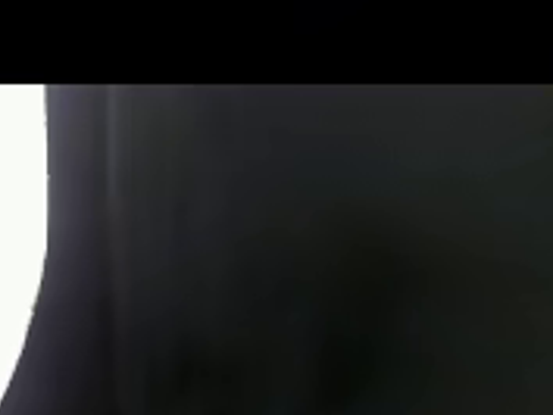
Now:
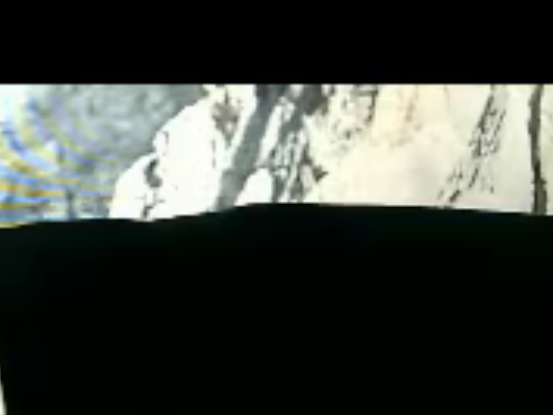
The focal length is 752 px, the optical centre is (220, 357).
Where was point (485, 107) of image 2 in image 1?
out of view
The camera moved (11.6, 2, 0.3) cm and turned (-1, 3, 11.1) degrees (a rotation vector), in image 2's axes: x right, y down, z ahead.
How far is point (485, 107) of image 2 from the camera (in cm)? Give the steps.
In image 1: out of view, so can't triangulate
Depth by eye ≈ 29.4 cm
